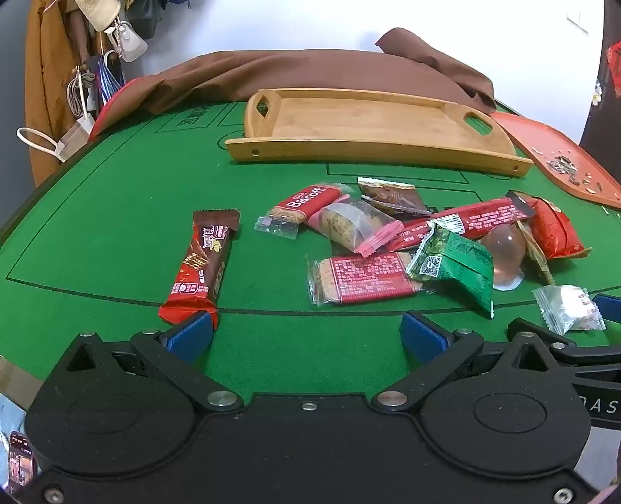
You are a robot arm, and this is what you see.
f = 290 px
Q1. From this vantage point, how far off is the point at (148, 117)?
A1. 0.469 m

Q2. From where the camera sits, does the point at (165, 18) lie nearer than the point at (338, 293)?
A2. nope

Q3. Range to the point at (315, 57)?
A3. 0.479 m

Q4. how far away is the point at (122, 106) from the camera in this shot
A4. 0.400 m

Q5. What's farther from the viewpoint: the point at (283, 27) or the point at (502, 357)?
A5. the point at (283, 27)

